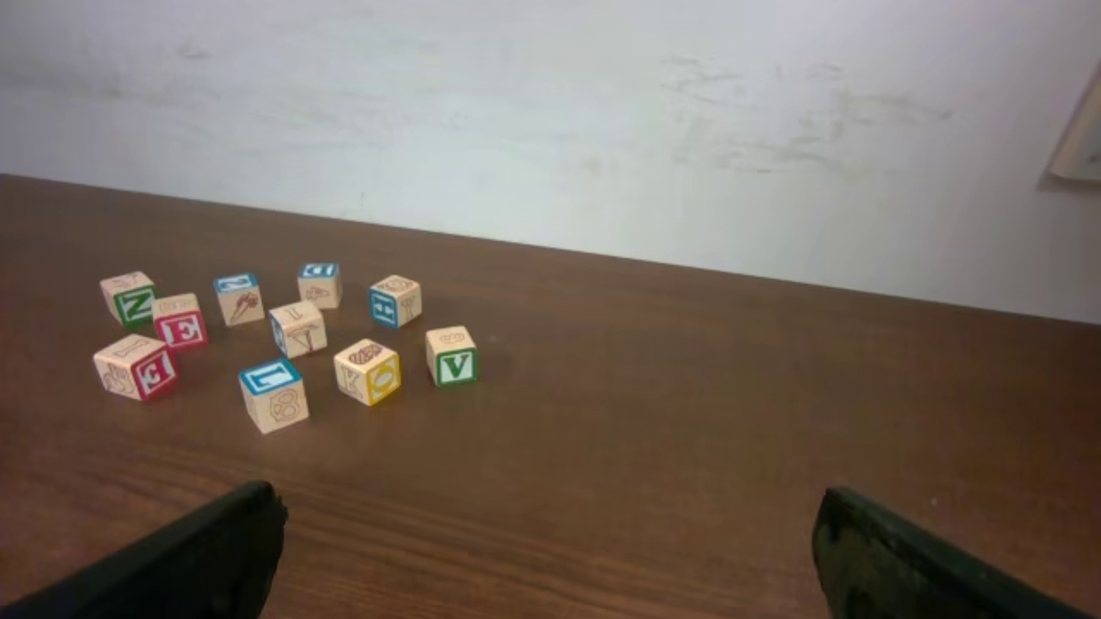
As the crow flies, the pale block @ (369, 363) to the red-edged cube @ (135, 368) is fifteen centimetres.
The breadth of the pale block @ (369, 363) is about five centimetres.
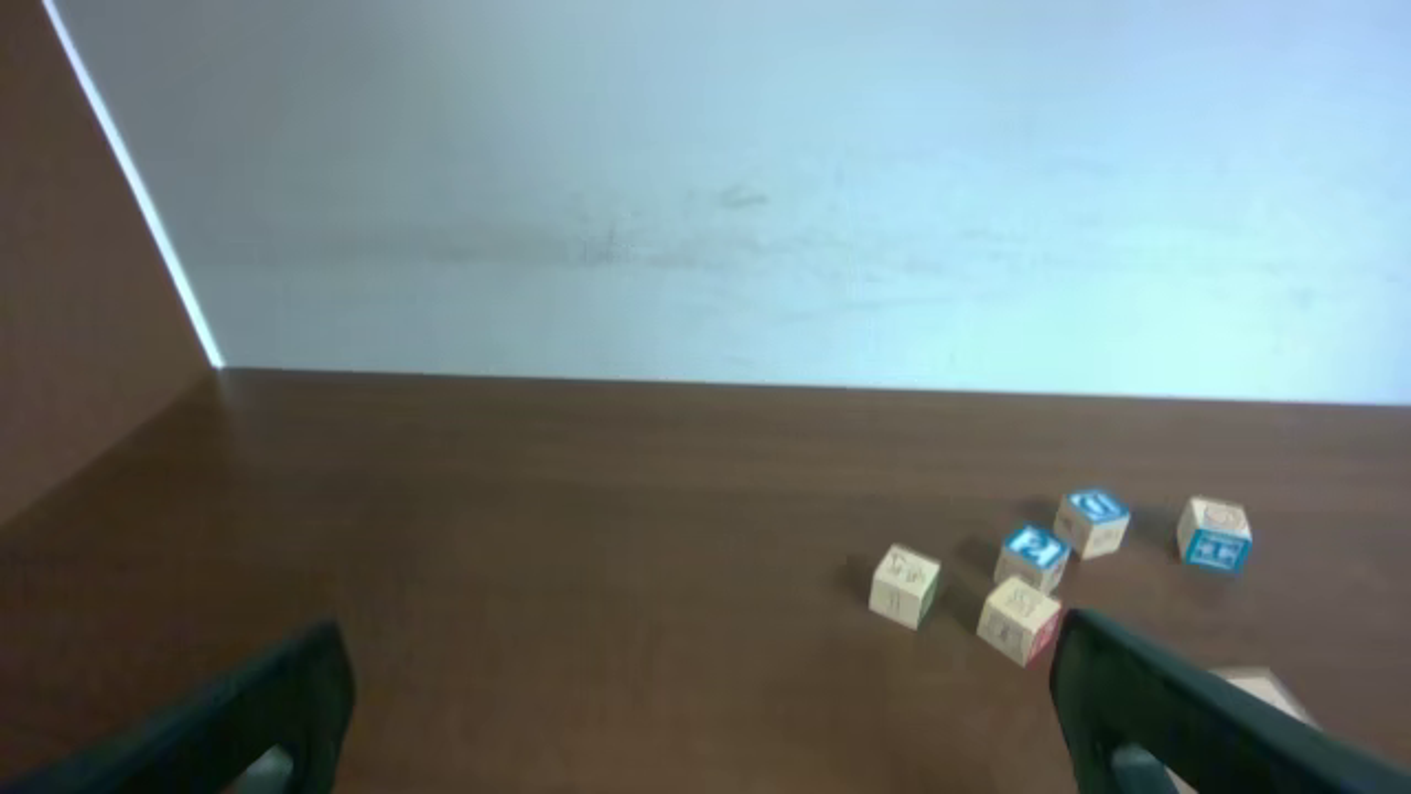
As the crow flies, the pale block @ (1094, 517) to the pale cube @ (909, 572) is fourteen centimetres.
The breadth of the pale cube @ (909, 572) is about three centimetres.
